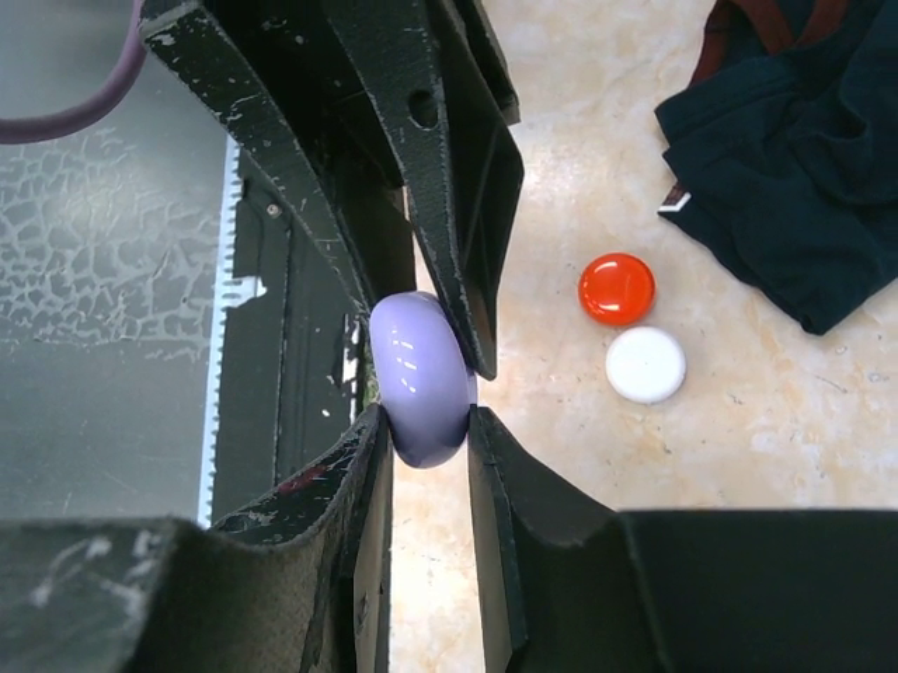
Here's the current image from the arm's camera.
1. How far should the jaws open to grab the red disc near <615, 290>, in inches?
2 in
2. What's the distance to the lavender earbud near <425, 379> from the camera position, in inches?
5 in
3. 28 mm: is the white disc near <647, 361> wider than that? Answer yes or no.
yes
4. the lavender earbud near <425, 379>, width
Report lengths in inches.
1 in
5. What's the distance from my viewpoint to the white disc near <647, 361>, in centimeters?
35 cm
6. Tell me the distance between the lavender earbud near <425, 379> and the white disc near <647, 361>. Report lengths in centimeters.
25 cm
